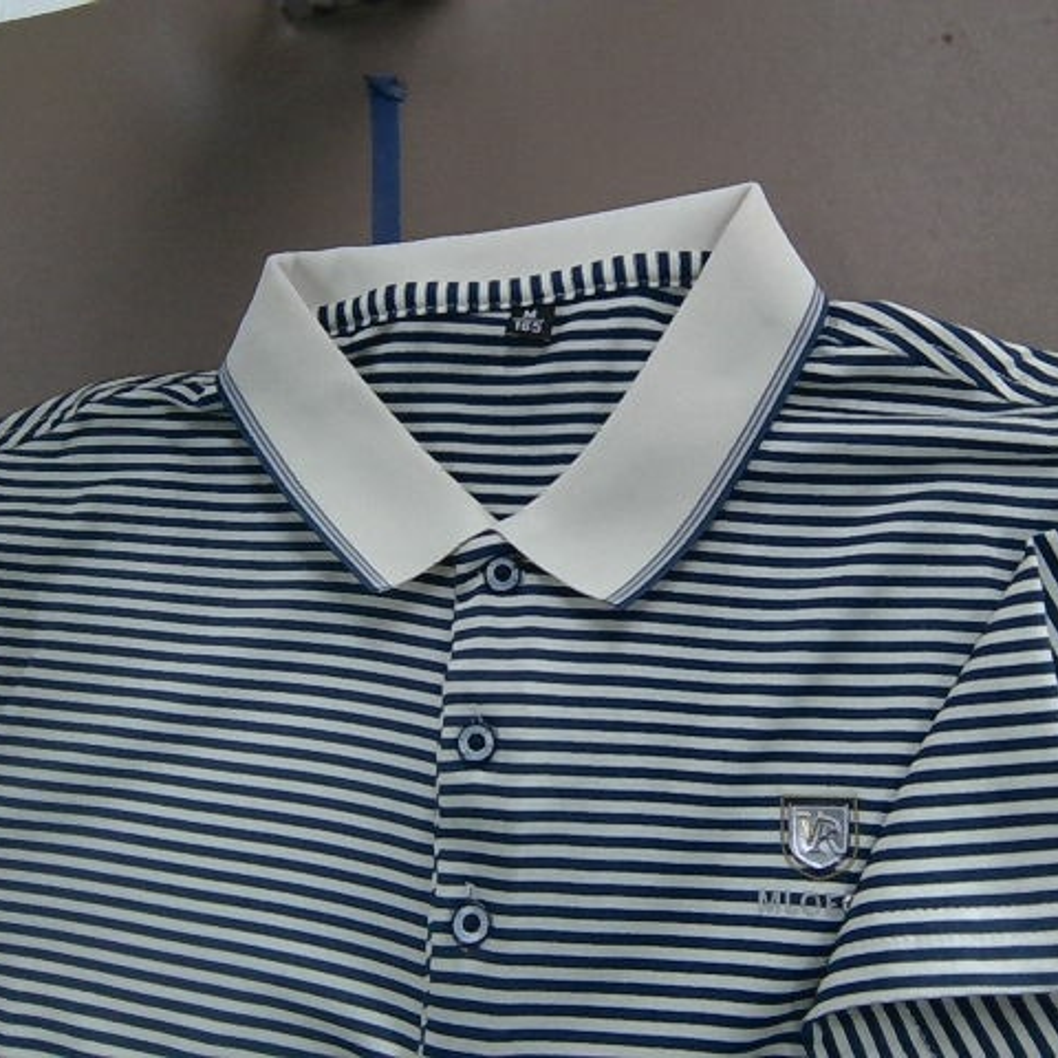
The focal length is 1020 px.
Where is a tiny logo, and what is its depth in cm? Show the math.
Pixel: (818, 827)
Endpoints: (817, 799), (817, 878)
Span in the image = 878 - 799 = 79 px
Actual span ≈ 2.0 cm
Distance = focal length · actual span / span in the image = 1020 · 2.0 / 79 = 25.8 cm
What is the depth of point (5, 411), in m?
0.351
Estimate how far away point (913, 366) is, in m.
0.288
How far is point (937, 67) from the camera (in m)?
0.321
